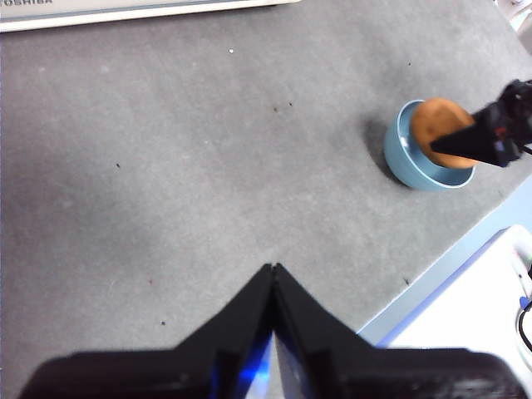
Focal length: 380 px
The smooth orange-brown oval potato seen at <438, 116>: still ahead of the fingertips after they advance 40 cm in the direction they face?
No.
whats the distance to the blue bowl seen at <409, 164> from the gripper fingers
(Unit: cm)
My estimate: 35.2 cm.
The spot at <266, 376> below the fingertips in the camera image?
Yes.
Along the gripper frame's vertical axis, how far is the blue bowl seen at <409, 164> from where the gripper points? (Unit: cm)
Go 4.1 cm down.
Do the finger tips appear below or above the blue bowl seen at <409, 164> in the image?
The finger tips appear below the blue bowl seen at <409, 164> in the image.
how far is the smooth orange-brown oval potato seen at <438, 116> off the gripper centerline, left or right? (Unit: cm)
About 18.6 cm right, I think.
